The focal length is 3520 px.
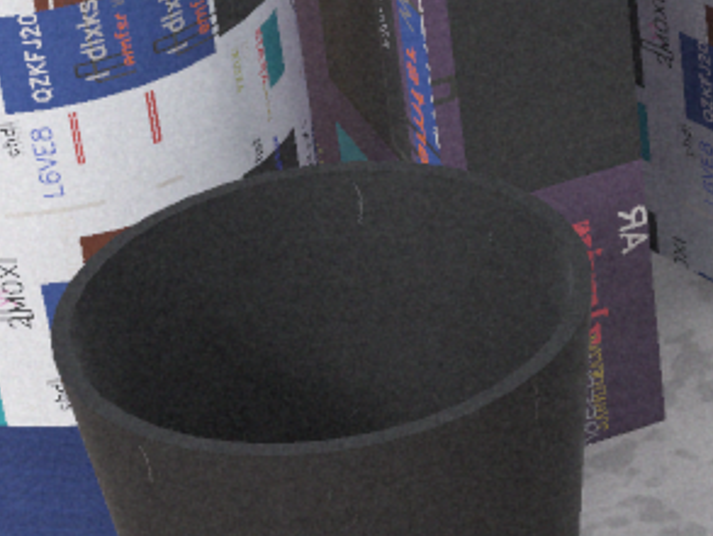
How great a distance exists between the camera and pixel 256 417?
581 millimetres

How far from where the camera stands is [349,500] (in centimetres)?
50.5

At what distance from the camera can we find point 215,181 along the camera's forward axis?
60.2cm

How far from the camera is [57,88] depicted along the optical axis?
581 millimetres

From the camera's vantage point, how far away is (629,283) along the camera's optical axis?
646 millimetres

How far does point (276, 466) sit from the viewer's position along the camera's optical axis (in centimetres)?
50.2

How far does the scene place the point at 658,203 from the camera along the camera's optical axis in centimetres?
70.7

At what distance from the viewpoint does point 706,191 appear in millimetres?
691

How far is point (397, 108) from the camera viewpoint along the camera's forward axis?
635 millimetres

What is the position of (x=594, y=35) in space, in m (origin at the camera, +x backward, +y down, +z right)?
(-0.618, -0.041, 0.042)
